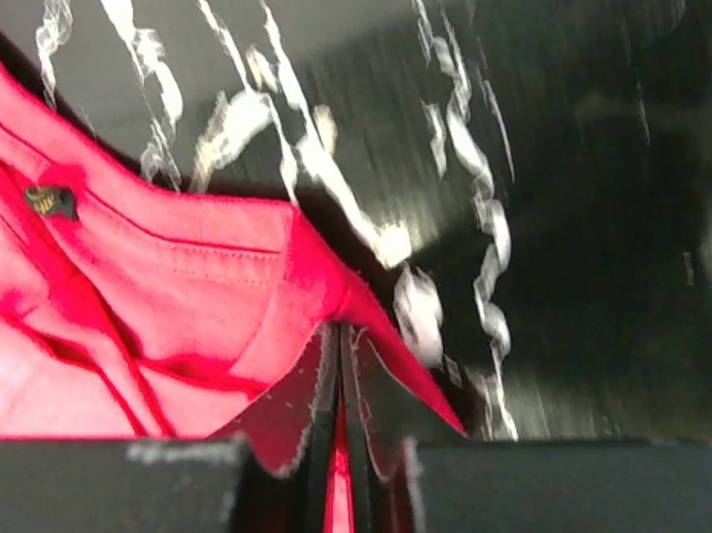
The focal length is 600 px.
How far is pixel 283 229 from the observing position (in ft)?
0.483

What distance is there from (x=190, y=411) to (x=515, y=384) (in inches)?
3.69

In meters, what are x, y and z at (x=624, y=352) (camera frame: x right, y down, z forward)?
(0.057, 0.018, 0.128)

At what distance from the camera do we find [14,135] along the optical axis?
0.176 meters

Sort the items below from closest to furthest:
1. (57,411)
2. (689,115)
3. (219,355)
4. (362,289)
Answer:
(689,115), (362,289), (219,355), (57,411)

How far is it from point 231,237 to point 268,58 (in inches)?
1.81

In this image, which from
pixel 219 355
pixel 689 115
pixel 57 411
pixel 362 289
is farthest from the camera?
pixel 57 411

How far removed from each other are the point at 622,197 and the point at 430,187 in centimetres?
3.9

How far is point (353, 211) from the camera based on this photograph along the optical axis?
142 mm

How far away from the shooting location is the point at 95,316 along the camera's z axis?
0.182 metres

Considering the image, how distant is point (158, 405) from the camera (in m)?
0.180

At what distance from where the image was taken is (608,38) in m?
0.110

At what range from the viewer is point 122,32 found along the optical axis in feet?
0.497

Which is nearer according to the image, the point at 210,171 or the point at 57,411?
the point at 210,171

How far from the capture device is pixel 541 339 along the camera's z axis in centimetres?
13.4

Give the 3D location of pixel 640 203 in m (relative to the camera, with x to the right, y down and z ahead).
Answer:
(0.056, -0.012, 0.117)

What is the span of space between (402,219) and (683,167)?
0.189 ft

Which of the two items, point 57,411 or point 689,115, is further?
point 57,411

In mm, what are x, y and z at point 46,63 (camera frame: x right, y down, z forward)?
(-87, -57, 165)

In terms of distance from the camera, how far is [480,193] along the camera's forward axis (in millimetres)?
129

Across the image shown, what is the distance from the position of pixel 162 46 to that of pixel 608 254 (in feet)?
0.381

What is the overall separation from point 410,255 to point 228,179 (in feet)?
0.168

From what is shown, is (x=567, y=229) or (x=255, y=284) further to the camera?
(x=255, y=284)
